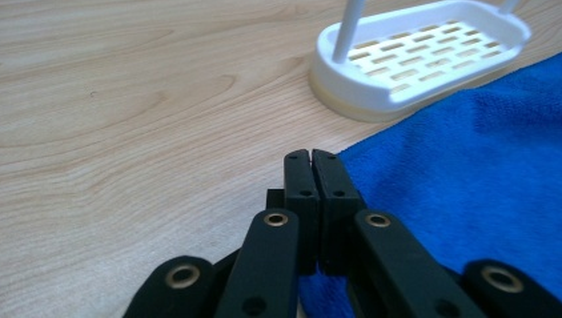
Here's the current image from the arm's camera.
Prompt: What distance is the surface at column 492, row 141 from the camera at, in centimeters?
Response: 15.9

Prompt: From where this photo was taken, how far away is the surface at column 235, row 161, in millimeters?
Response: 141

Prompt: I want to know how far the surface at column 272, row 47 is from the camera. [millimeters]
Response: 202

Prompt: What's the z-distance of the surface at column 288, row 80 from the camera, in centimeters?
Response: 18.2

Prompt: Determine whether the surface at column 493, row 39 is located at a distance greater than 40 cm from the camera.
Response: no

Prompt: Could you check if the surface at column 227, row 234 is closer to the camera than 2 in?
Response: no

